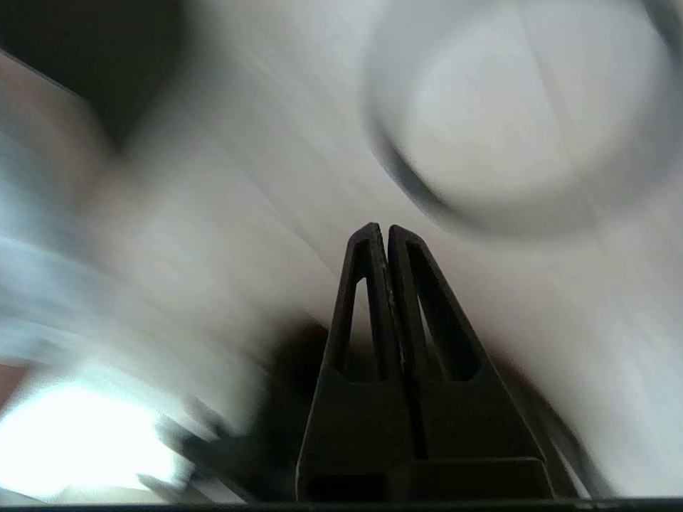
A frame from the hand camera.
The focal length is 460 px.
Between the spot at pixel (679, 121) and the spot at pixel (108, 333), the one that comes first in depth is the spot at pixel (679, 121).
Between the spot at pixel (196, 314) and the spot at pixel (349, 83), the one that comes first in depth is the spot at pixel (349, 83).
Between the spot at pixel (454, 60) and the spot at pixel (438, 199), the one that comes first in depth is the spot at pixel (454, 60).
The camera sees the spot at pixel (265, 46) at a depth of 0.40 m.
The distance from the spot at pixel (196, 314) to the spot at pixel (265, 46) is 0.42 m.
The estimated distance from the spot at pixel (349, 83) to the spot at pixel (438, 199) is 0.15 m.
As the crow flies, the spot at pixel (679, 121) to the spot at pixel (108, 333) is 0.83 m.
